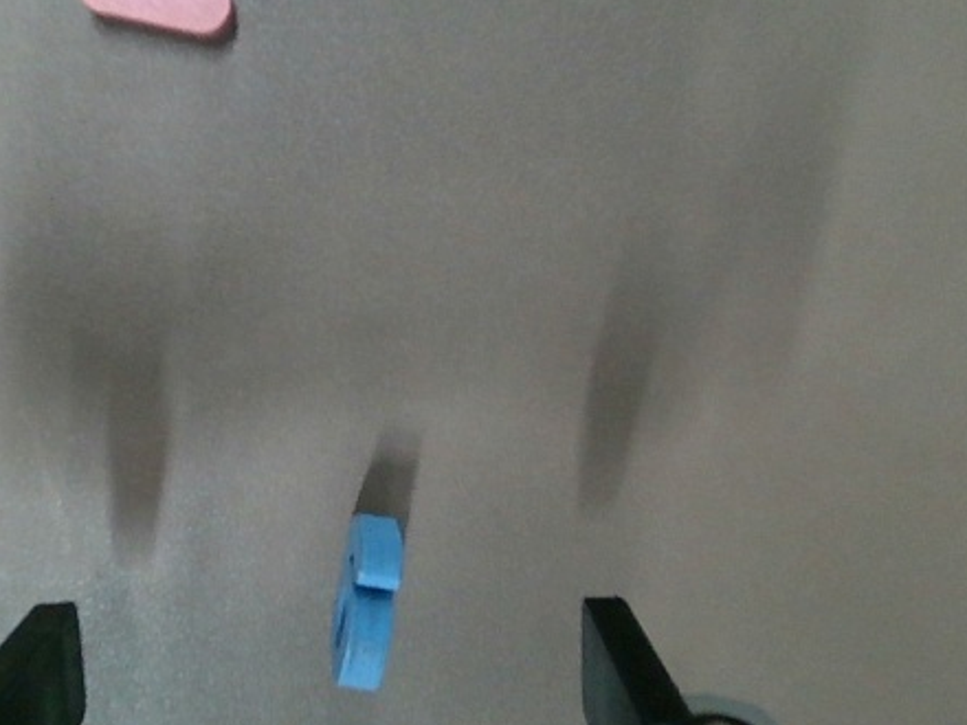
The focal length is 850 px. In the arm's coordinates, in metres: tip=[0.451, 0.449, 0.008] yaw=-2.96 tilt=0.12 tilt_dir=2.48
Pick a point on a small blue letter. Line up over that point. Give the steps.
Small blue letter: at (370, 598)
Spot straight below the gripper: (333, 611)
Offset right in the image ≈ 0.006 m
Offset up in the image ≈ 0.007 m
Image right, in the arm's axes = (cos(yaw), sin(yaw)) = (cos(-2.96), sin(-2.96)) = (-0.984, -0.181)
Image up, in the arm's axes = (-sin(yaw), cos(yaw)) = (0.181, -0.984)
Move = offset right * image right + offset up * image up = 0.006 * (-0.984, -0.181) + 0.007 * (0.181, -0.984) = (-0.005, -0.008) m
Target = tip + move = (0.451, 0.449) + (-0.005, -0.008) = (0.446, 0.441) m
Distance to move = sqrt((-0.005)^2 + (-0.008)^2) = 0.009 m
Already lined up (within 0.02 m)? 0.009 < 0.02, so yes
